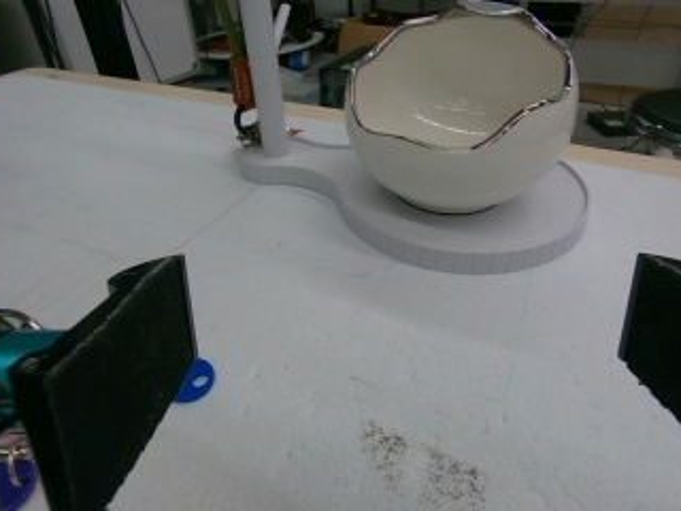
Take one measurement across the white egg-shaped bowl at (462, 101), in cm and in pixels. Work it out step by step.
Actual span ≈ 12.5 cm
Opposite edges: (352, 146), (574, 72)
Span in pixels = sqrt((574 - 352)^2 + (146 - 72)^2) = 234 px
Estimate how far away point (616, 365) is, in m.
0.209
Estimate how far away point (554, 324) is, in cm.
22.9
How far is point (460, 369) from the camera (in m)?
0.209
